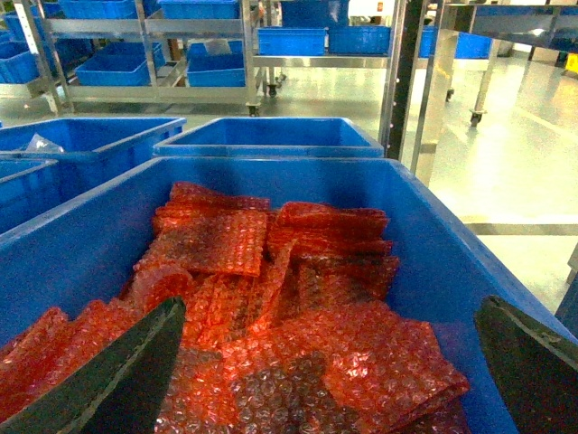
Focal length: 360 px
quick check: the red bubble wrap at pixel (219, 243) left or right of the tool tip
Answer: left
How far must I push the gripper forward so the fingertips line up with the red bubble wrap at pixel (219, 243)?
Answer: 0.265 metres
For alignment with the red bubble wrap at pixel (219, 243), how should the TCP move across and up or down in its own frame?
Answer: 0.098 metres left, 0.154 metres down
